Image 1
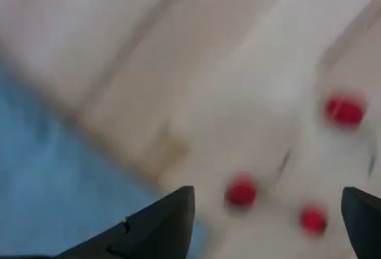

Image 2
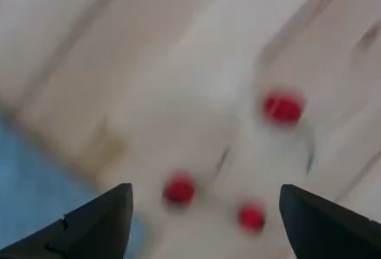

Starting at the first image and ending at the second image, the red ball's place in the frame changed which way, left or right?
left
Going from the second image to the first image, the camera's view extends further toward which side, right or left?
left
